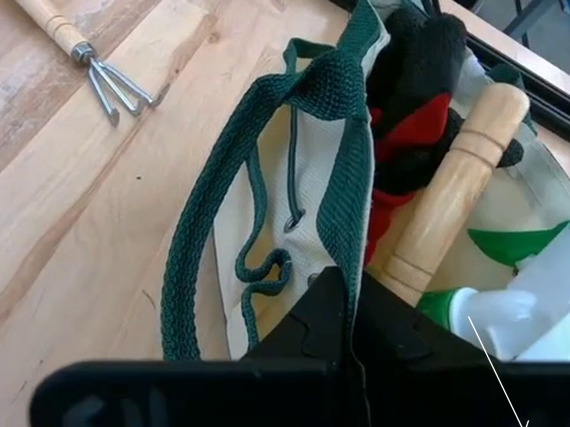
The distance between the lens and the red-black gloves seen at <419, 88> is fourteen centimetres.
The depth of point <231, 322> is twenty-two centimetres.
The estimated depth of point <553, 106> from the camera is fifty centimetres.
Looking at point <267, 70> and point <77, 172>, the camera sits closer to point <77, 172>.
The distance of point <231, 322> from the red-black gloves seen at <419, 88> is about sixteen centimetres.
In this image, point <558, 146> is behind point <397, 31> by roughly thirty-two centimetres.
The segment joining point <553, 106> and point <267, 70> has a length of forty-one centimetres.
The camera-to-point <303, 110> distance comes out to thirteen centimetres.
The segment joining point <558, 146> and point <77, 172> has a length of fifty-three centimetres.
